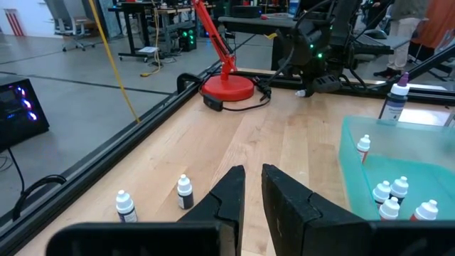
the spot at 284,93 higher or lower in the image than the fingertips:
Higher.
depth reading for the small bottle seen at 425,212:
247 mm.
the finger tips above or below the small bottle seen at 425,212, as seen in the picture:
Above.
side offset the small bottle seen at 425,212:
Right 202 mm.
